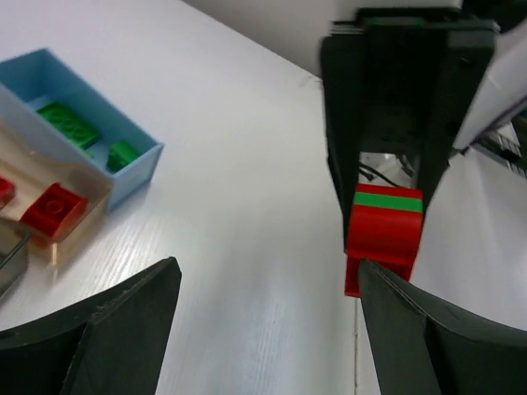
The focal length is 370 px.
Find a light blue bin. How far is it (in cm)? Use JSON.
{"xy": [24, 83], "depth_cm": 40.2}
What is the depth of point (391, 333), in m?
0.107
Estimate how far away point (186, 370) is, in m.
0.371
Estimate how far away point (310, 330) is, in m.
0.461
